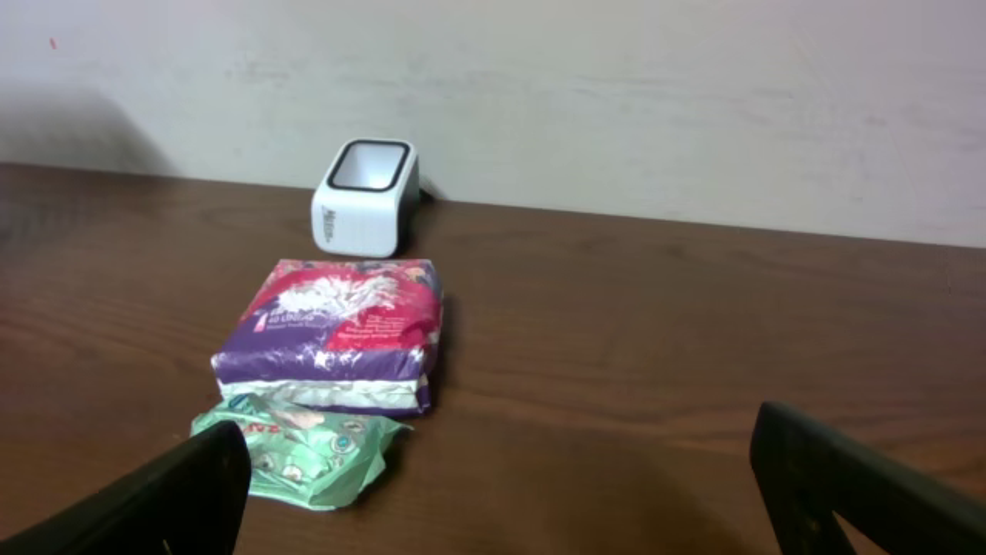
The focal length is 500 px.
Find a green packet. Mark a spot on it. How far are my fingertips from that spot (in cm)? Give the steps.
Where the fingertips would meet: at (487, 459), depth ≈ 9.5 cm
Green packet: at (316, 449), depth ≈ 25.4 cm
Ahead = object depth - fingertip depth = 25.4 - 9.5 = 15.9 cm
Right of the fingertips ≈ -8.7 cm
Down from the fingertips ≈ 5.4 cm
Straight-line distance = sqrt(ahead^2 + right^2 + down^2) = sqrt(15.9^2 + (-8.7)^2 + 5.4^2) = 18.9 cm
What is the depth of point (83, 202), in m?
0.617
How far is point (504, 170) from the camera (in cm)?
60.9
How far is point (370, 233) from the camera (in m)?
0.490
